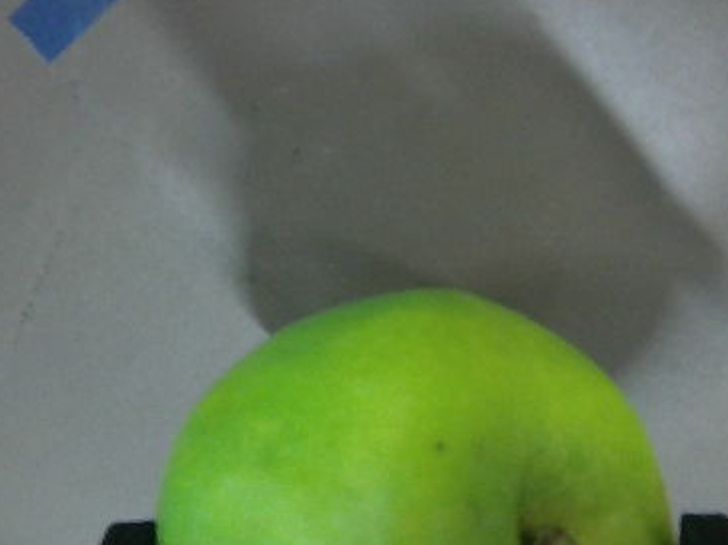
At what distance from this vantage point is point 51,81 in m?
0.16

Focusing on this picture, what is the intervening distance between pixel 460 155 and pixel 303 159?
0.03 meters

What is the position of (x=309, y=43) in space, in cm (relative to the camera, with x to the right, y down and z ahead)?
(-0.9, -3.7, 14.8)

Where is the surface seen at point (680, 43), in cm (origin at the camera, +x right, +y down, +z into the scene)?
(4.7, -3.4, 13.9)

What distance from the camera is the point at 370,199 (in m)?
0.17

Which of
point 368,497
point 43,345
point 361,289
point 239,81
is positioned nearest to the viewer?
point 368,497

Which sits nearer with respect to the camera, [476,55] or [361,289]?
[476,55]

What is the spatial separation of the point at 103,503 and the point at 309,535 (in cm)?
12.2

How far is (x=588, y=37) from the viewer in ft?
0.46

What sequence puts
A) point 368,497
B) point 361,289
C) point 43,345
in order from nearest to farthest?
point 368,497 < point 361,289 < point 43,345

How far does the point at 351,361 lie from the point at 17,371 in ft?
0.34

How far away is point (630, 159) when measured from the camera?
0.497 feet

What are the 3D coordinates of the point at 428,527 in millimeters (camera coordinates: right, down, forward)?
(8, 33, 125)

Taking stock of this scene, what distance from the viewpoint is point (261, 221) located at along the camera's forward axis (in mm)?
172

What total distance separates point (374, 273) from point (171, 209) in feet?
0.13

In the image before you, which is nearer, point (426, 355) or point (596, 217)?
point (426, 355)

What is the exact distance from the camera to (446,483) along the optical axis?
12.8 centimetres

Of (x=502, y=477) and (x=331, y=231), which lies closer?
(x=502, y=477)

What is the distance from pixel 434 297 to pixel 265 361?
2.9cm

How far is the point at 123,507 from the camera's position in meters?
0.23

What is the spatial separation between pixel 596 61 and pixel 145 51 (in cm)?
7.4

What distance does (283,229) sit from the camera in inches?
6.77

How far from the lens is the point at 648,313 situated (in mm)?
169
